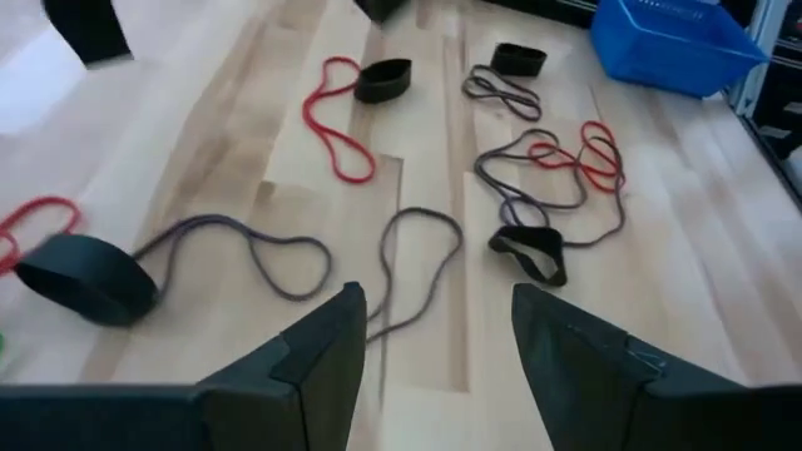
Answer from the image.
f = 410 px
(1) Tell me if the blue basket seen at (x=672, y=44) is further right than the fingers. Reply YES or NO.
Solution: YES
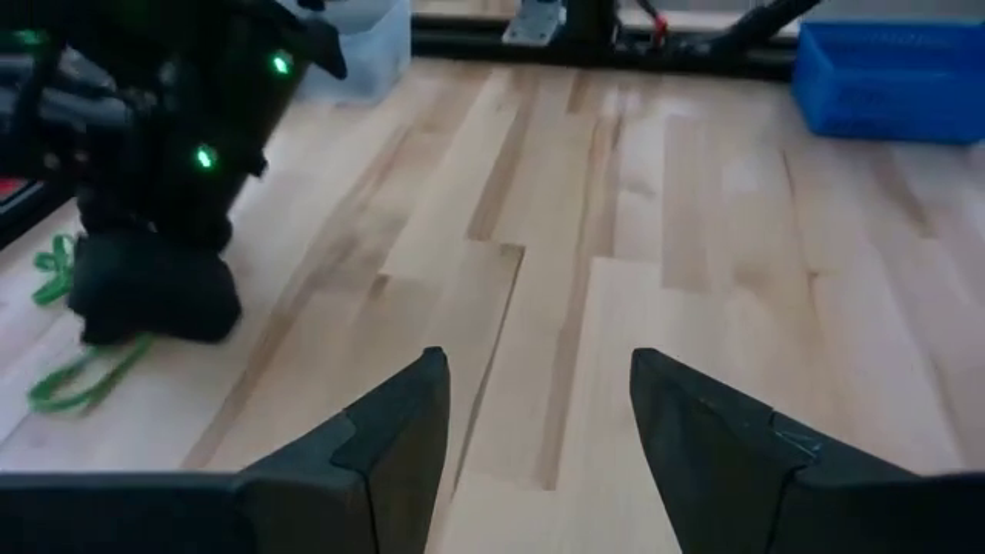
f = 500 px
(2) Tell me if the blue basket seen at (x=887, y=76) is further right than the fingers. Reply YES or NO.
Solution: YES
